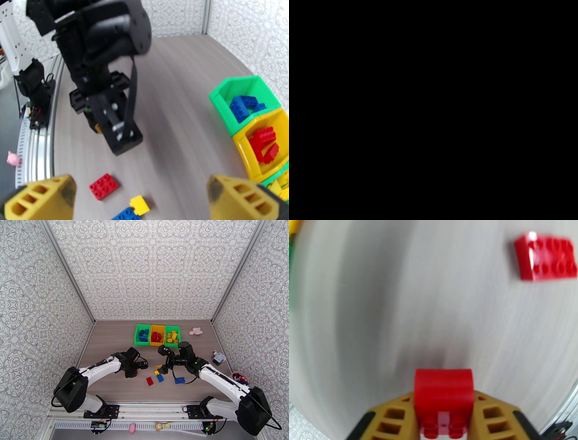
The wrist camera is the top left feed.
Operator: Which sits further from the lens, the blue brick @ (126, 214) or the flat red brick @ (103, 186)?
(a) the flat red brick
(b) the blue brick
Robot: a
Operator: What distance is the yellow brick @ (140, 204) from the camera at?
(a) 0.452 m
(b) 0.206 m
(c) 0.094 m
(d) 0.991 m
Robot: b
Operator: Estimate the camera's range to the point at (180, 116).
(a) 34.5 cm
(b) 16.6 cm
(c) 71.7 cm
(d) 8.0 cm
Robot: a
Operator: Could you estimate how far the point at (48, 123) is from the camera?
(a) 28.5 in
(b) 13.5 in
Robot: b
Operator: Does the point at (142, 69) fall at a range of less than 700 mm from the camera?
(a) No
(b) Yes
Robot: b
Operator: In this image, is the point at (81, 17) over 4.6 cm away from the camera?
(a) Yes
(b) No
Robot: a
